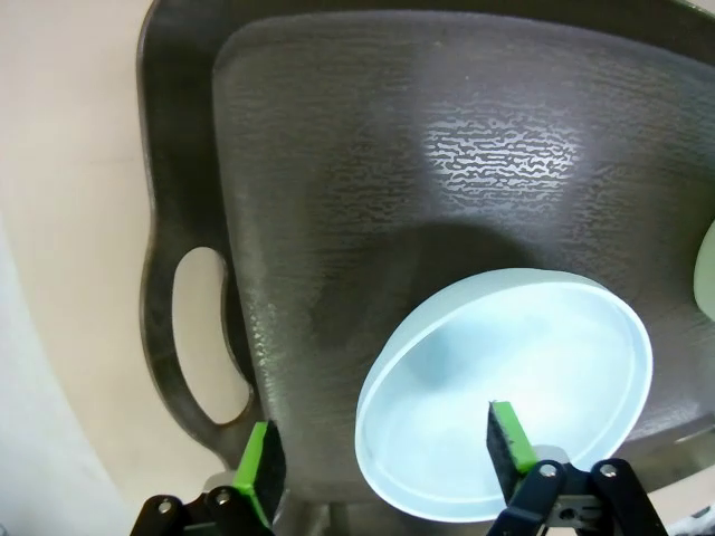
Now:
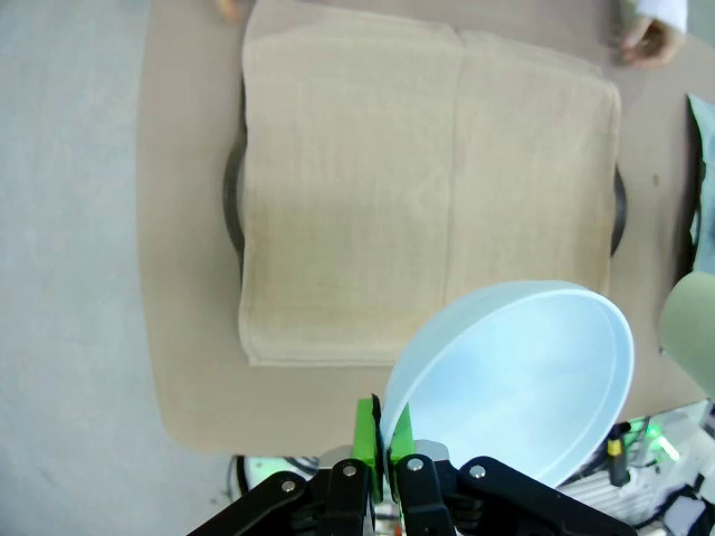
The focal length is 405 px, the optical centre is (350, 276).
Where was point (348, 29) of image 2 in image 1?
out of view
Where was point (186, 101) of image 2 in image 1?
[90, 141]
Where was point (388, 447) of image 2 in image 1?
on the gripper
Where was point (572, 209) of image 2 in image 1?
out of view
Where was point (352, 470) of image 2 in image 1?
on the gripper
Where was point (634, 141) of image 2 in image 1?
out of view
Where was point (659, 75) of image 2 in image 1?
out of view
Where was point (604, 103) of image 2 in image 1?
out of view
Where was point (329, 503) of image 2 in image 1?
on the gripper
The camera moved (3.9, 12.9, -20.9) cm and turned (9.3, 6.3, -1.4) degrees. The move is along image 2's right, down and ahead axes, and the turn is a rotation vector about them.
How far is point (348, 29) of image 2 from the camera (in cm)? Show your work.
Same point in image 1: out of view, so can't triangulate
Estimated depth: about 34.1 cm
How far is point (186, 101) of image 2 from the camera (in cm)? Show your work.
Same point in image 1: (90, 141)
Lens distortion: too large to triangulate
Estimated depth: about 33.2 cm
